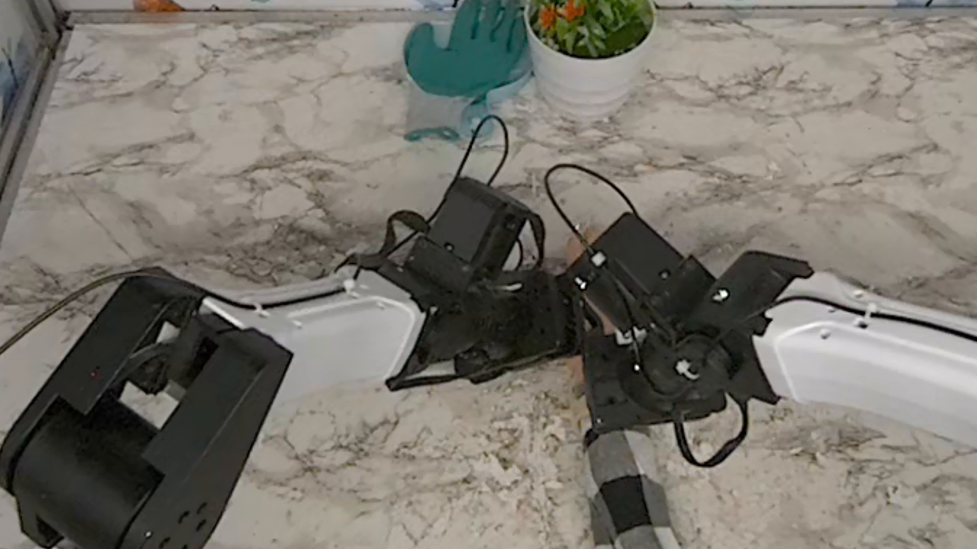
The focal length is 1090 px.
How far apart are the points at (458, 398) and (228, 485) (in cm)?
43.2
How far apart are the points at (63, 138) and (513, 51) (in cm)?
47.7
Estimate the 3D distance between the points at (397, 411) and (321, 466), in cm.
7.7
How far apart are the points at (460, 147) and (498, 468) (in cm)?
33.6
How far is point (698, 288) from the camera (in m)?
0.71
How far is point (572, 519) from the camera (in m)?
0.88
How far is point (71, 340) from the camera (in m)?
0.98
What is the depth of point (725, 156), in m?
1.11
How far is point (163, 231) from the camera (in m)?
1.06
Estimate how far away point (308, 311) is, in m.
0.60
